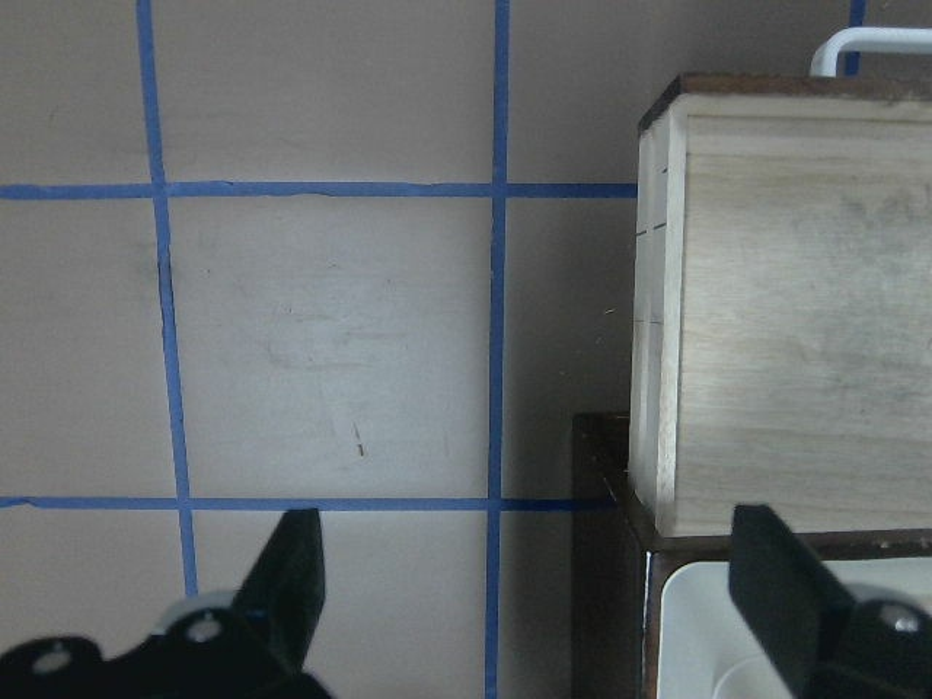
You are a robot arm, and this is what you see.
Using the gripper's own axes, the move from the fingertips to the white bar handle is 7 inches right, 6 inches up and 9 inches forward.
